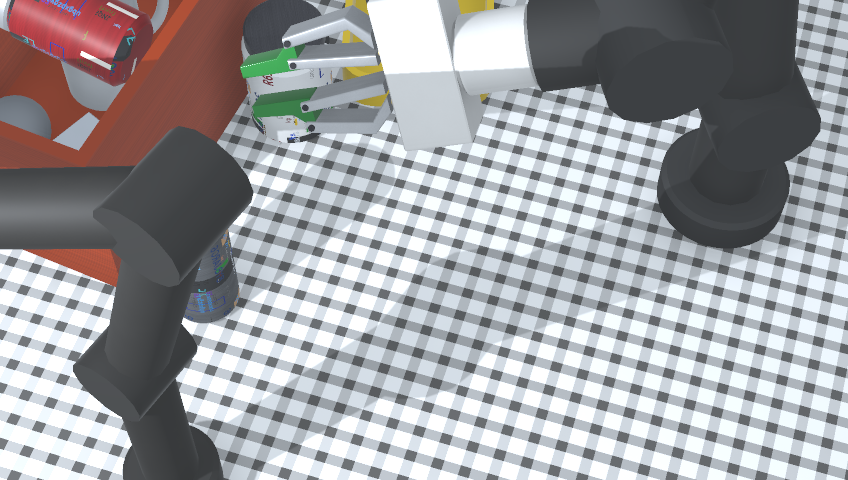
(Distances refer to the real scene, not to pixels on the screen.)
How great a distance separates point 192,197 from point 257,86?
0.525 metres

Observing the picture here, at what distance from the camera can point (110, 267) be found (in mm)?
1184

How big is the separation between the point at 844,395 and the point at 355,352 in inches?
14.85

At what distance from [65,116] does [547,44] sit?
0.536m

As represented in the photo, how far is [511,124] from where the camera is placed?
4.261 ft

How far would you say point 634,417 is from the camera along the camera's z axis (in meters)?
1.151

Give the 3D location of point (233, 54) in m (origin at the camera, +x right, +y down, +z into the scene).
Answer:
(-0.157, -0.153, 1.252)

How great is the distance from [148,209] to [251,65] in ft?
0.987

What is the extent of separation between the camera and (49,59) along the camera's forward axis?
1330mm

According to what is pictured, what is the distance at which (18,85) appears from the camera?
1314 mm

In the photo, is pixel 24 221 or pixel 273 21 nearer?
pixel 24 221

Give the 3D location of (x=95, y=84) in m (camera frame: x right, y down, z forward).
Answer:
(-0.275, -0.130, 1.269)

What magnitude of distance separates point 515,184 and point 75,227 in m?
0.588

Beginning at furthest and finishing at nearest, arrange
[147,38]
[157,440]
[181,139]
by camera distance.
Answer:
[147,38]
[157,440]
[181,139]

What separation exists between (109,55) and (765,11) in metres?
0.487

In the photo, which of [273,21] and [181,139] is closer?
[181,139]

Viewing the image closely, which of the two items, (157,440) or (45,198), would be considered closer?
(45,198)

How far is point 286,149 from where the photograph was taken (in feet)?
4.210

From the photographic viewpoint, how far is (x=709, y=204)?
1.214 metres

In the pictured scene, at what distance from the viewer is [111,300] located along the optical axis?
3.948 feet

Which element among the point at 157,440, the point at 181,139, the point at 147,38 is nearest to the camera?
the point at 181,139

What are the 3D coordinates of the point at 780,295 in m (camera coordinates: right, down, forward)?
(0.284, 0.044, 1.210)

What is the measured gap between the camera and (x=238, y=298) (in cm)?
119.8
